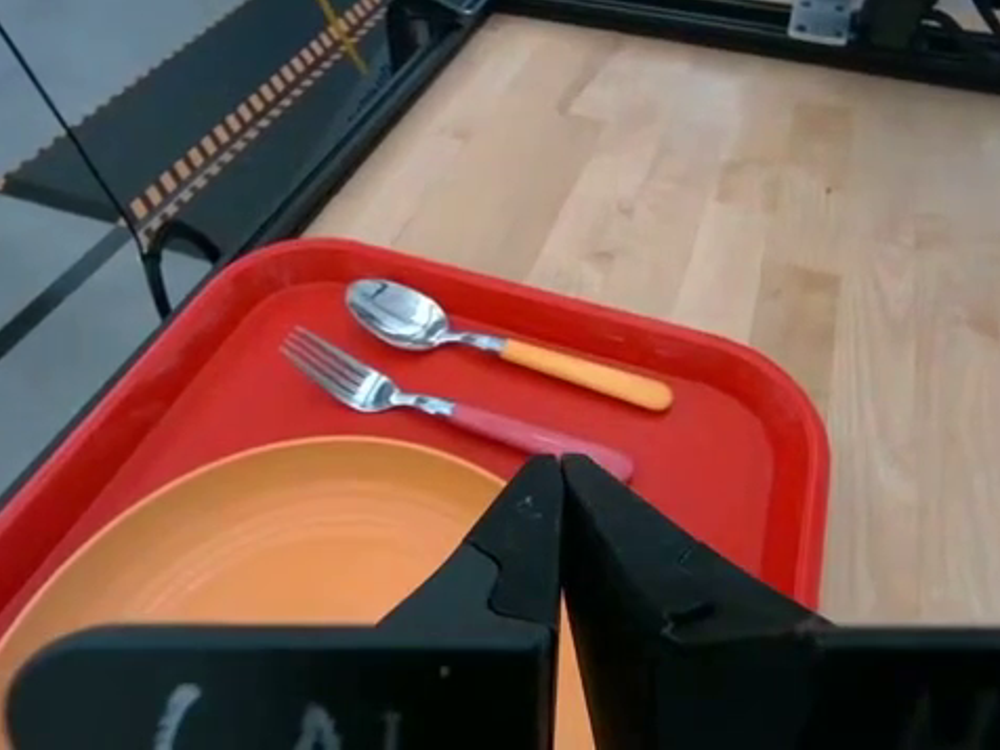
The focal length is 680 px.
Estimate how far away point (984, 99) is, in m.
0.572
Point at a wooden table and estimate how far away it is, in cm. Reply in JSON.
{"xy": [912, 288], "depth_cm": 43.2}
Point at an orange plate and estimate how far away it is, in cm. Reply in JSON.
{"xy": [274, 564], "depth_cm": 29.9}
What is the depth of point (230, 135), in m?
2.066
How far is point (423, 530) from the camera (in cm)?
30.9
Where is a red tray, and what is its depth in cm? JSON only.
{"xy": [755, 446], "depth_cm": 35.4}
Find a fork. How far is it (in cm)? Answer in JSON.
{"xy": [429, 406], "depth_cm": 36.1}
